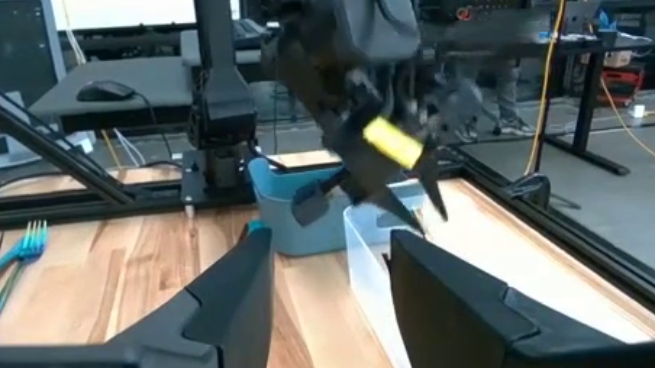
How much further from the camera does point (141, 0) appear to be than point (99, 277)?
97.5 inches

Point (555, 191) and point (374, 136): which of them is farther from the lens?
point (555, 191)

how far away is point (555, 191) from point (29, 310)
108.5 inches

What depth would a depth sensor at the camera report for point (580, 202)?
101.7 inches

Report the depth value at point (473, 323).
2.7 inches

